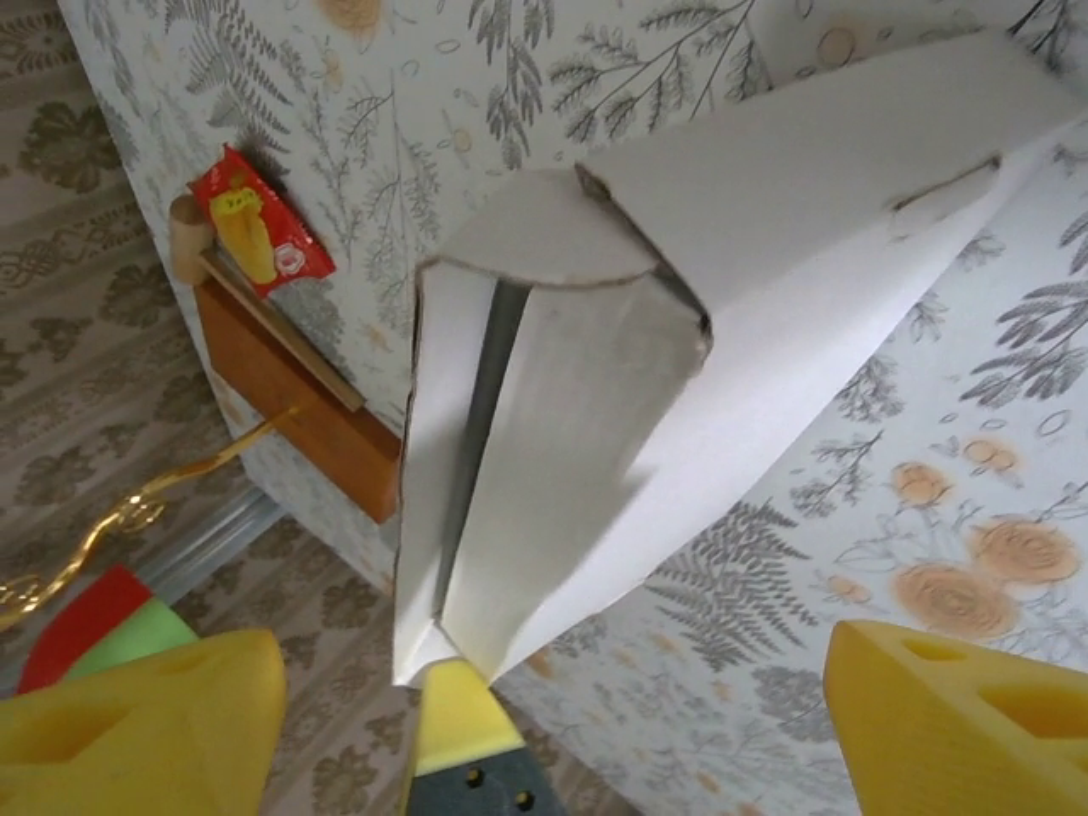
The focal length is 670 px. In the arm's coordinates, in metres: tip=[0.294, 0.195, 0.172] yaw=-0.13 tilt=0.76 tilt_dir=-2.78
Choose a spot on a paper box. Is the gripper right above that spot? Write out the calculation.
Paper box: pixel (549, 398)
Spot straight below the gripper: (921, 218)
Offset right in the picture: about -0.025 m
Offset up in the picture: about 0.014 m (measured parallel to the ground, though from here the point appears below the landing spot)
Picture right, in the arm's axes = (cos(yaw), sin(yaw)) = (cos(-0.13), sin(-0.13)) = (0.992, -0.130)
Picture up, in the arm's axes = (-sin(yaw), cos(yaw)) = (0.130, 0.992)
Move = offset right * picture right + offset up * picture up = -0.025 * (0.992, -0.130) + 0.014 * (0.130, 0.992) = (-0.023, 0.017) m
New position = tip + move = (0.294, 0.195) + (-0.023, 0.017) = (0.271, 0.212) m
Length of the move = sqrt((-0.023)^2 + 0.017^2) = 0.029 m
Lined up (within 0.02 m)? 0.029 >= 0.02, so no
